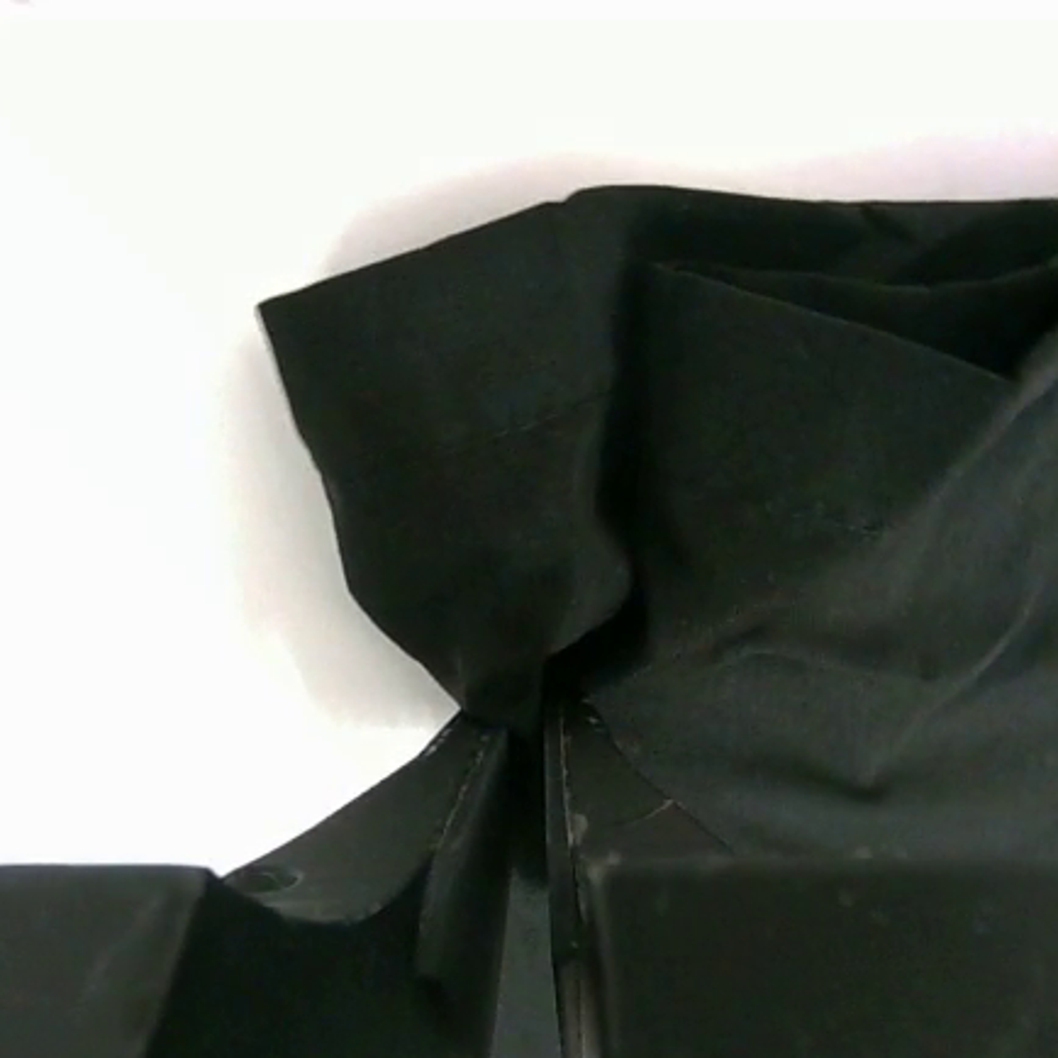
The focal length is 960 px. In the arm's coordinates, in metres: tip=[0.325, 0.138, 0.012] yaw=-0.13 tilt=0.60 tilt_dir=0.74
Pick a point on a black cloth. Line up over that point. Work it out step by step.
Black cloth: pixel (925, 525)
Going straight down, the gripper lands at: (544, 702)
Error right in the image ≈ 0.077 m
Error up in the image ≈ 0.016 m
Image right, in the arm's axes = (cos(yaw), sin(yaw)) = (cos(-0.13), sin(-0.13)) = (0.992, -0.130)
Image up, in the arm's axes = (-sin(yaw), cos(yaw)) = (0.130, 0.992)
Move = error right · image right + error up · image up = 0.077 · (0.992, -0.130) + 0.016 · (0.130, 0.992) = (0.078, 0.006) m
Target = tip + move = (0.325, 0.138) + (0.078, 0.006) = (0.403, 0.144) m
Length of the move = √(0.078² + 0.006²) = 0.078 m
Lined up to begin with (within 0.02 m)? 0.078 ≥ 0.02, so no
